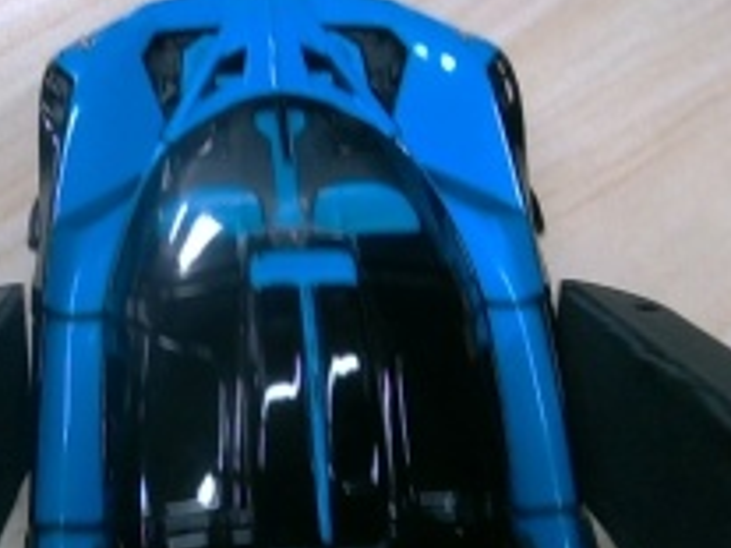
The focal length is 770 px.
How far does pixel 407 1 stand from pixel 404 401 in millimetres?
94

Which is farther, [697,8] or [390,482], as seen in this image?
[697,8]

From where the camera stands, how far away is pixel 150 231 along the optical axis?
8.2cm

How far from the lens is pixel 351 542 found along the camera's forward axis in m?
0.073

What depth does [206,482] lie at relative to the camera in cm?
7.2

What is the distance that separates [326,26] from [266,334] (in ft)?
0.138

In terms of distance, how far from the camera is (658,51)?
151 mm

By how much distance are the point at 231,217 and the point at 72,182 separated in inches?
0.77

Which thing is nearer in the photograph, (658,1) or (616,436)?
(616,436)

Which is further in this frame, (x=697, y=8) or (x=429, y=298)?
(x=697, y=8)

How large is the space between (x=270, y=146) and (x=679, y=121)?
0.287 feet

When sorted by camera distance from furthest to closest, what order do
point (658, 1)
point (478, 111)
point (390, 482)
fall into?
point (658, 1) → point (478, 111) → point (390, 482)

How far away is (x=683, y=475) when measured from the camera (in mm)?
76

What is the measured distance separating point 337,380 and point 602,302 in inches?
1.27

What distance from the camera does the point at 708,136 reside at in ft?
0.475

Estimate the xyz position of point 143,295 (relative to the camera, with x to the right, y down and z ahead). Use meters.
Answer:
(-0.024, 0.002, 0.079)

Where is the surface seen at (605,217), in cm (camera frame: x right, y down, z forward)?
(3.8, -0.9, 13.5)

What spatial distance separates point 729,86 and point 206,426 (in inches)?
4.69

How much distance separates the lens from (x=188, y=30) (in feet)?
0.306

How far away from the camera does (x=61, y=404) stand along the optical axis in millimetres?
76

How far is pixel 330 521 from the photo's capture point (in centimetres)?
7.3

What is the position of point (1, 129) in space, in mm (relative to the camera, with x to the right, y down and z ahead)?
(-62, -25, 123)

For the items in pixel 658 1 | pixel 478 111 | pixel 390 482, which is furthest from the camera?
pixel 658 1
